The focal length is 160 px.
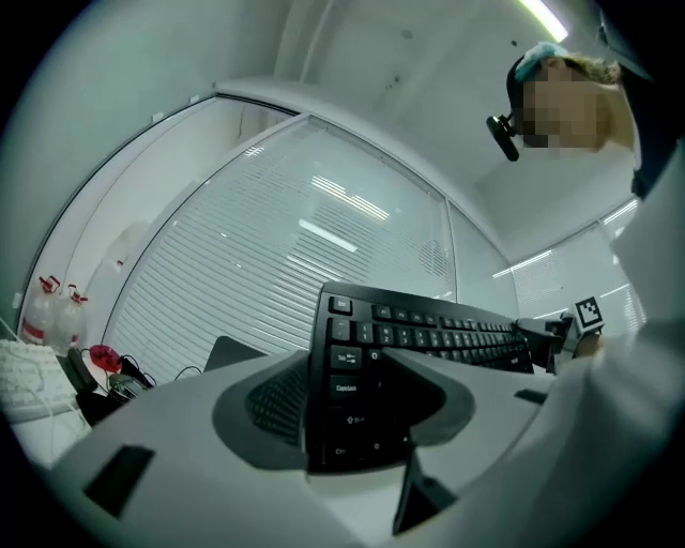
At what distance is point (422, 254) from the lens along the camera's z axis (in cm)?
75.3

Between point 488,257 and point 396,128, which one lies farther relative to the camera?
point 396,128

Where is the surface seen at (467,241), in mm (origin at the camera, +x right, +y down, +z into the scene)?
(931, -240, 1038)

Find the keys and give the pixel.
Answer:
[428, 332]

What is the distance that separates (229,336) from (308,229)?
1.335 feet

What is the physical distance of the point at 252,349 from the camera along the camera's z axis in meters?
0.330

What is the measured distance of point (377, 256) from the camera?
0.624m

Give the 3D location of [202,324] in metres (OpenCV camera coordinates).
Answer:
(-0.357, 0.131, 0.322)

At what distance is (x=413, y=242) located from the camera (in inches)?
29.90

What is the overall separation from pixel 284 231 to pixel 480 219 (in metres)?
1.889

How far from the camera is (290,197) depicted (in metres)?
0.565

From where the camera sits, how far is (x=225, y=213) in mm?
442

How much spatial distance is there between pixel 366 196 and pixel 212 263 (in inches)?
27.50

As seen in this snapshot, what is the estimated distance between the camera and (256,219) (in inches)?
18.86

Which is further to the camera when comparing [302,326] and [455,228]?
[455,228]

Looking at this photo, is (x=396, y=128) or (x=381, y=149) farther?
(x=396, y=128)

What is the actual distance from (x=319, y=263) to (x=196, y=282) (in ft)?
1.198

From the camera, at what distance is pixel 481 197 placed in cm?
167.6
